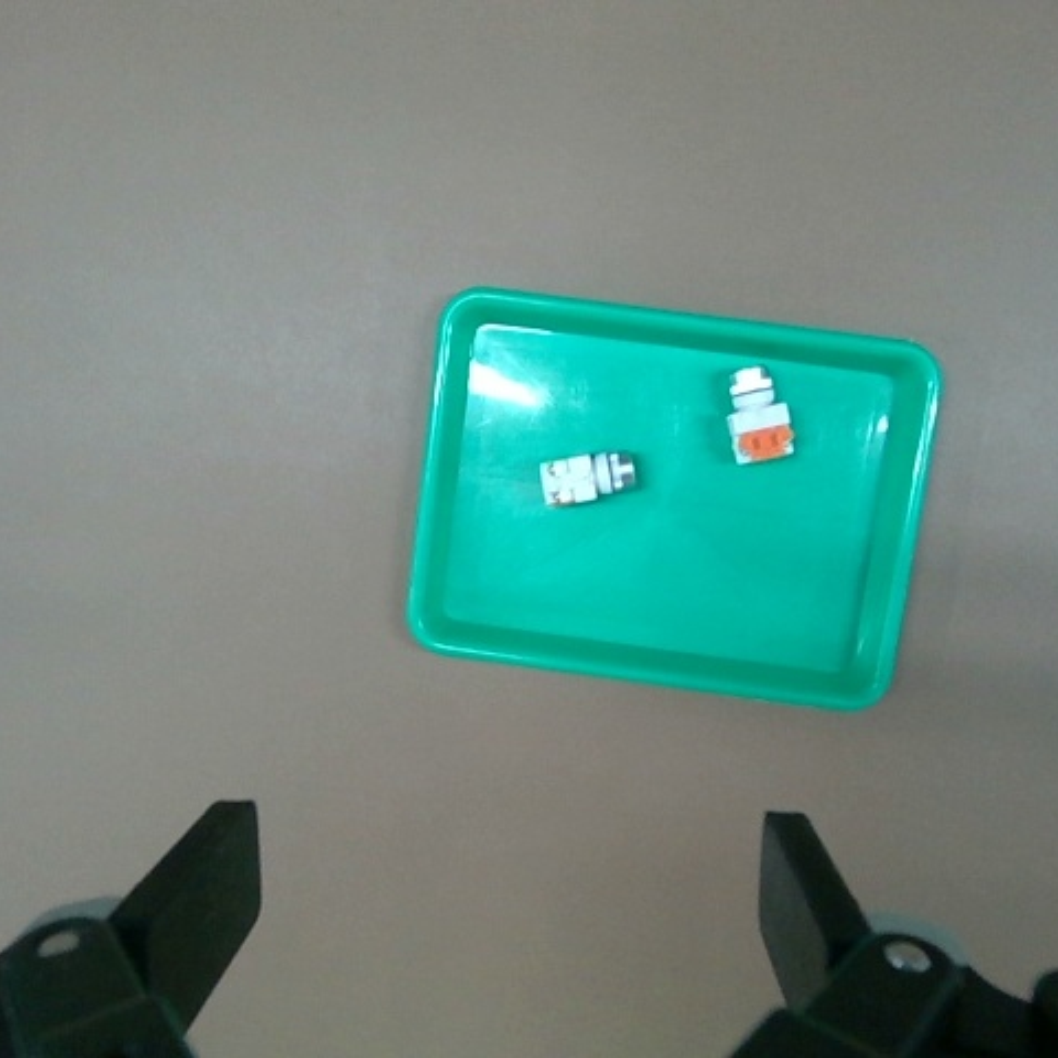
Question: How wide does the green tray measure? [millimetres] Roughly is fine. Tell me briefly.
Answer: For the green tray, the width is 337 millimeters.

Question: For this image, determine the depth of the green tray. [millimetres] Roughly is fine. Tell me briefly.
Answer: The green tray is at a depth of 608 millimeters.

